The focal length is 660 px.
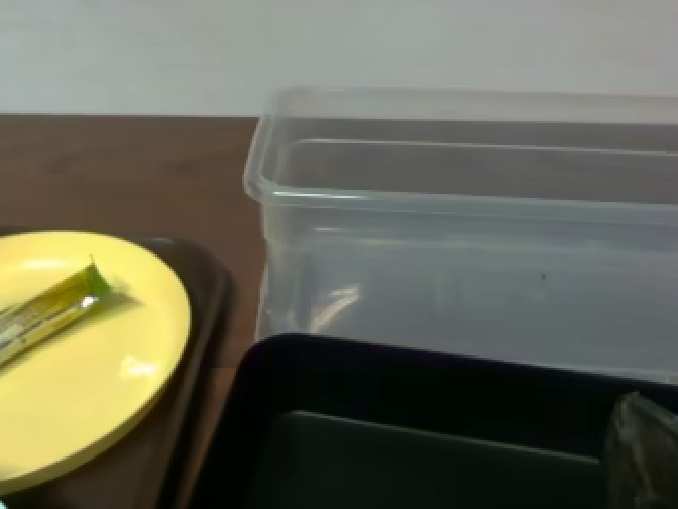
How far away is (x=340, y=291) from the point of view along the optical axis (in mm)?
325

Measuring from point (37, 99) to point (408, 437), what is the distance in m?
0.495

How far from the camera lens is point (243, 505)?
27.3 centimetres

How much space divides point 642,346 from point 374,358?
0.143 meters

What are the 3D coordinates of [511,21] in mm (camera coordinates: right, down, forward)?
(147, -200, 566)

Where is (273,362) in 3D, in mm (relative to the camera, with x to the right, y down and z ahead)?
(-31, 49, 301)

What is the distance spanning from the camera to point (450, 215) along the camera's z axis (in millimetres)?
292

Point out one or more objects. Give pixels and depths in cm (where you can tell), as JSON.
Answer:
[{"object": "clear bin", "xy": [563, 233]}, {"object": "plate", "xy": [67, 354], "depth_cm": 33.4}]

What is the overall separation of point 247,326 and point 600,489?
0.185 meters

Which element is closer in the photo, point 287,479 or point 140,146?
point 287,479

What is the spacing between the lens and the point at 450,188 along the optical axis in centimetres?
41.3

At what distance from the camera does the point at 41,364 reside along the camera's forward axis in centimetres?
32.7

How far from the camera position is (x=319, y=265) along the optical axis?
1.026ft

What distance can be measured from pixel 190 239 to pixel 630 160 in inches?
10.96

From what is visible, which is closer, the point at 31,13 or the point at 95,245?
the point at 95,245

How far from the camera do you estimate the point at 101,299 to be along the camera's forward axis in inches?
14.58

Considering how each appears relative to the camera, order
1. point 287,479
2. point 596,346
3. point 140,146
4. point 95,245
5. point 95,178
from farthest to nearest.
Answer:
point 140,146 > point 95,178 > point 95,245 > point 596,346 > point 287,479

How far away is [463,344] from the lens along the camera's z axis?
13.44 inches
